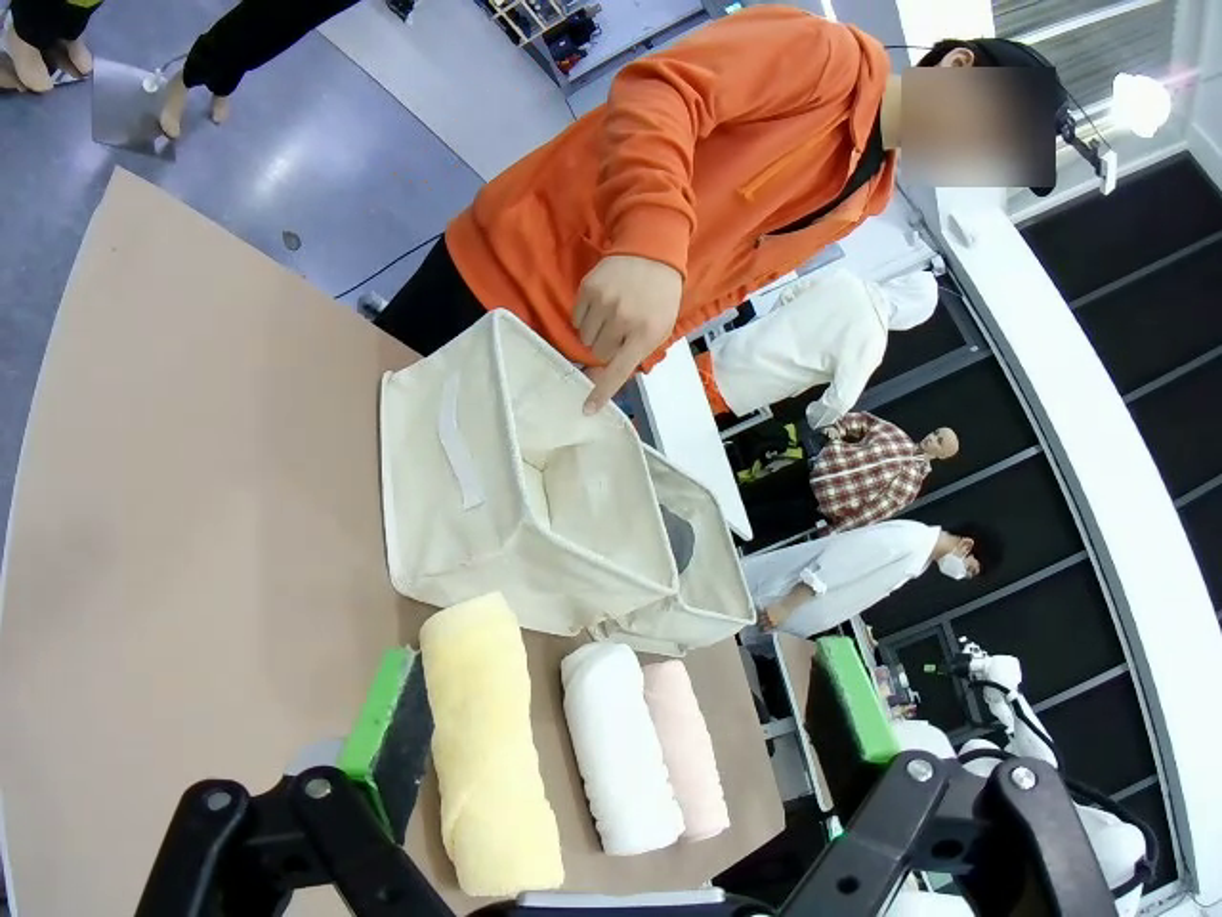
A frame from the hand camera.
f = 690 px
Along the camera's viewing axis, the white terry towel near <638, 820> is 58.4 centimetres out.
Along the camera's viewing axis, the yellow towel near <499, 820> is 42.7 centimetres out.
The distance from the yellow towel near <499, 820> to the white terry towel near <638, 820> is 20.6 centimetres.
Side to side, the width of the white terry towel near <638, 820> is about 8.1 centimetres.
